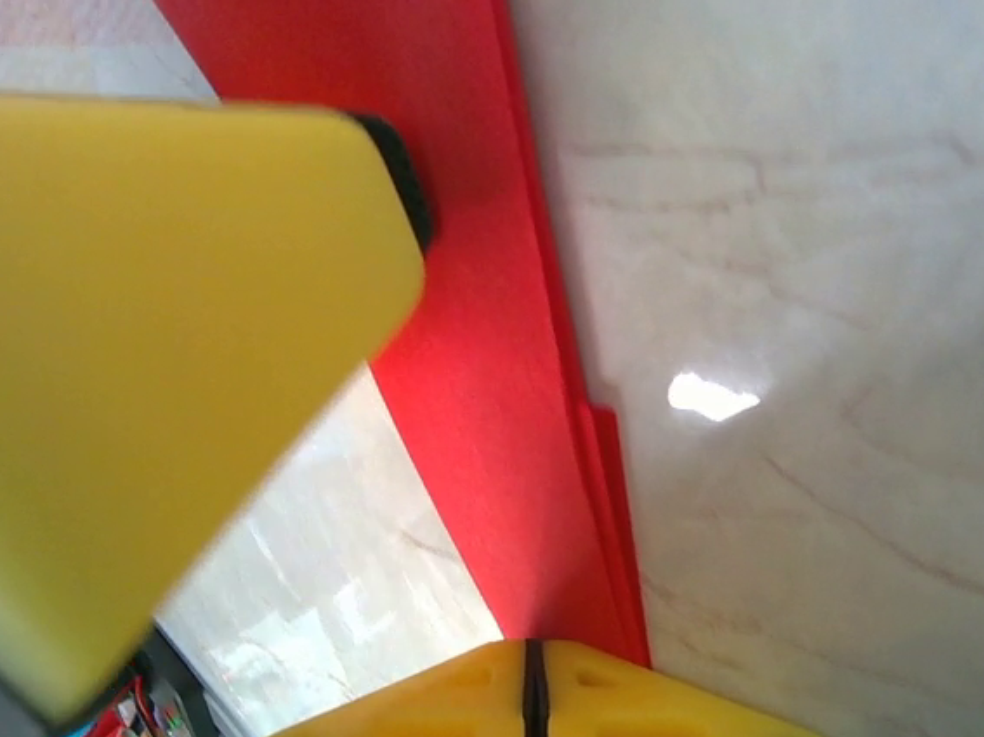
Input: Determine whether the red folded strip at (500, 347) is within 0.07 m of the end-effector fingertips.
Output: yep
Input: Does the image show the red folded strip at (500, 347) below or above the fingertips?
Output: above
